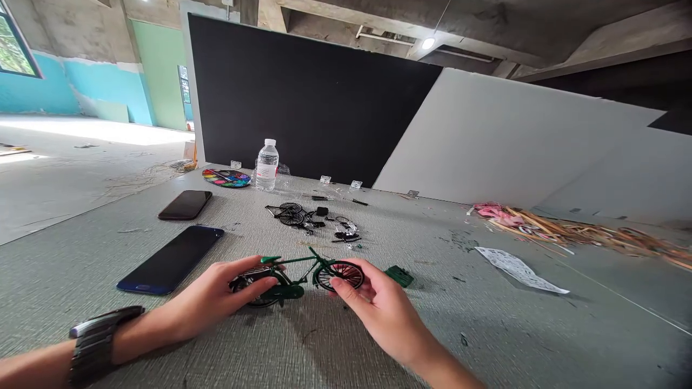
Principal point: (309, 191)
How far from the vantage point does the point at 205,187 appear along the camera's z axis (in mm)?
523

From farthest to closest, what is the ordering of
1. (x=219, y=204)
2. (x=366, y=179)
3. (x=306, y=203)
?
(x=366, y=179) → (x=306, y=203) → (x=219, y=204)

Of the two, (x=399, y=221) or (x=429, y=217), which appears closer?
(x=399, y=221)

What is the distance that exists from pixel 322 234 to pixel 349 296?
21.4 cm

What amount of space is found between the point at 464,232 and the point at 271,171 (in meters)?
0.714

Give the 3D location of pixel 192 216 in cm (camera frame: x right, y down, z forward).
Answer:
(-27.6, 7.8, 39.7)

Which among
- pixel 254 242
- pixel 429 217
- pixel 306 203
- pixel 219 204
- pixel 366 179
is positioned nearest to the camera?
pixel 254 242

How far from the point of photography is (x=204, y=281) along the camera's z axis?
0.637 feet

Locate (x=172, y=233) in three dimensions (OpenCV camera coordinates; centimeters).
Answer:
(-27.2, 11.2, 33.6)

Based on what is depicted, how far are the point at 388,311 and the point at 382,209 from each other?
1.556 ft

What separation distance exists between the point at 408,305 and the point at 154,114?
643.7 centimetres

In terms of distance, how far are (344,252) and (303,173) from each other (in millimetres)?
516

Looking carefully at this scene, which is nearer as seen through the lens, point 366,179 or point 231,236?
point 231,236

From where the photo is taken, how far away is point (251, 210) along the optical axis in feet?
1.525

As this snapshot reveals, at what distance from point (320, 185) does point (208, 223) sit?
1.542 ft

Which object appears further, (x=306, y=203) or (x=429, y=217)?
(x=429, y=217)

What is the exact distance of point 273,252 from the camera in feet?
1.105

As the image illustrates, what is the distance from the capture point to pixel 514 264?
1.473 ft

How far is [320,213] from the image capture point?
49.9 cm

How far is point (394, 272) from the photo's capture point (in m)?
0.330

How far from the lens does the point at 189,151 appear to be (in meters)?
2.413

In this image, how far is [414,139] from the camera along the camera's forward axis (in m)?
0.660

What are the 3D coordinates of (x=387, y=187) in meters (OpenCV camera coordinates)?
(0.385, -0.027, 0.821)
